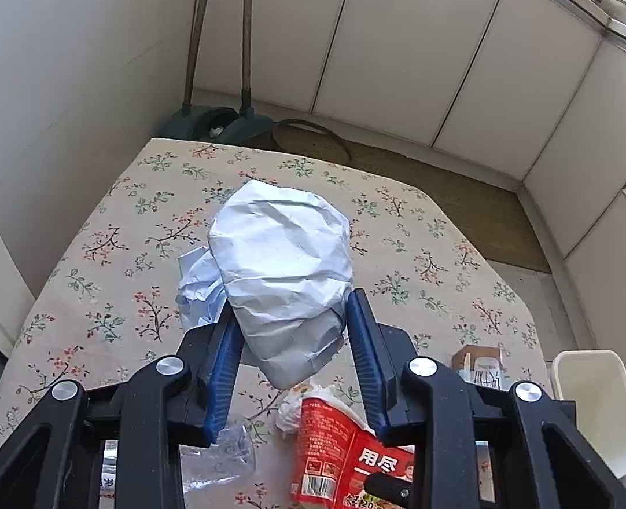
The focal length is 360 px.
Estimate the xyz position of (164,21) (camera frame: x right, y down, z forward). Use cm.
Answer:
(-33.3, -51.2, 62.1)

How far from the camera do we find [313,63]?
2.928ft

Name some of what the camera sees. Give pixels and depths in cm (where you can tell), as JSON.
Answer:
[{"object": "clear plastic wrapper", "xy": [224, 454]}, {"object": "big crumpled white paper ball", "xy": [282, 263]}, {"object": "white bin", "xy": [600, 407]}, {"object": "floral table", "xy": [126, 274], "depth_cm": 33.8}]

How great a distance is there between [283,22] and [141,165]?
0.626 m

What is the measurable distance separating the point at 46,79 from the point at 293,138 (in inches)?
29.66

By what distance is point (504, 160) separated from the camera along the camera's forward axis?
108.0 centimetres

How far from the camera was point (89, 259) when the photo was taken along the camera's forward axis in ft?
1.093

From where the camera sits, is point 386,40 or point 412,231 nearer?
point 412,231

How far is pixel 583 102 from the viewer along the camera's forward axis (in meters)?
0.814

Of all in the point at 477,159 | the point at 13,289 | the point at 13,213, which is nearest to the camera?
the point at 13,289

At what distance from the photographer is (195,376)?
0.078m

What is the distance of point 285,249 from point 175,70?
0.896m

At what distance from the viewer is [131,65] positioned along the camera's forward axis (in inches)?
22.66

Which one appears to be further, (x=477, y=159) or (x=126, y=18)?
(x=477, y=159)

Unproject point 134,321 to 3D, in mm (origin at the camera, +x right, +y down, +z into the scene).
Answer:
(-170, 69, 310)

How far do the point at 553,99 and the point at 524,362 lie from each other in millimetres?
936

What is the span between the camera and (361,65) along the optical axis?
88.7 cm

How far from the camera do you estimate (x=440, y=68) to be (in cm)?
86.9
